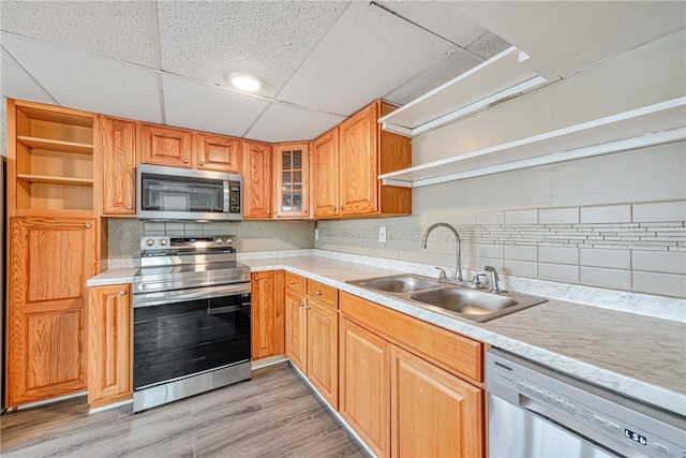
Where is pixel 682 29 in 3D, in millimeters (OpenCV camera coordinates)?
(1171, -688, 958)

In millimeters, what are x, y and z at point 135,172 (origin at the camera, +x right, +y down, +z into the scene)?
(-1673, -458, 2238)

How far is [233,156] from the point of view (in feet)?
8.63

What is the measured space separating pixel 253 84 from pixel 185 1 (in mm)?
609

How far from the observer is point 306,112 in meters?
2.09

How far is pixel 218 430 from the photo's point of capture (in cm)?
171

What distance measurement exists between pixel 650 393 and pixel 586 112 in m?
1.09

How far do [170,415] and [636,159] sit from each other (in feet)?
9.34

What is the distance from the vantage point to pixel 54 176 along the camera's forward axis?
2.10 m

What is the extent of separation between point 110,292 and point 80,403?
2.91 ft

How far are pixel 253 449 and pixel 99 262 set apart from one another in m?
1.77

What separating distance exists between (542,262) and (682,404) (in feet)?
2.75

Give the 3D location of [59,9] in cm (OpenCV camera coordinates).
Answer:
(-114, -88, 111)

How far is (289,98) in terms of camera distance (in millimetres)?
1868

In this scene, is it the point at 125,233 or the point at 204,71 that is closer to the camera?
the point at 204,71

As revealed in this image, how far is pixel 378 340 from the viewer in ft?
4.57

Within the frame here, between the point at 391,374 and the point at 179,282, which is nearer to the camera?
the point at 391,374

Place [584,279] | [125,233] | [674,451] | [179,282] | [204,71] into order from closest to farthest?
[674,451] → [584,279] → [204,71] → [179,282] → [125,233]

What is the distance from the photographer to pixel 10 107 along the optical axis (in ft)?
6.15

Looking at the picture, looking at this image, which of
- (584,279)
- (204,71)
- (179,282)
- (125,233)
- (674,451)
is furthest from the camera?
(125,233)

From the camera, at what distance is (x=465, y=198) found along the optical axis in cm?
168

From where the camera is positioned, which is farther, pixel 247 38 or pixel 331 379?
pixel 331 379

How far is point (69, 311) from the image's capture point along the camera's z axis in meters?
2.04
